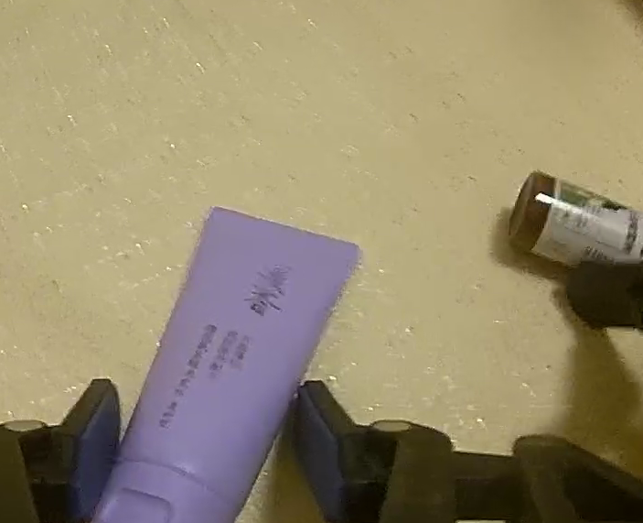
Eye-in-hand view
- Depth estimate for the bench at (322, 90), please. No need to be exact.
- About 24 centimetres
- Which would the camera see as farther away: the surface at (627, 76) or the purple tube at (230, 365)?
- The surface at (627, 76)
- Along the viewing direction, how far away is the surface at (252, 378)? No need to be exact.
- About 15 centimetres
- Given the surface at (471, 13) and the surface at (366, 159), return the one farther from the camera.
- The surface at (471, 13)
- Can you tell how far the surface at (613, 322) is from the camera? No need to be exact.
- About 18 centimetres
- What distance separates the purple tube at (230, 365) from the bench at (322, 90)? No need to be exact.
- About 13 centimetres
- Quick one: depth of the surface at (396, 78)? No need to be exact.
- About 25 centimetres
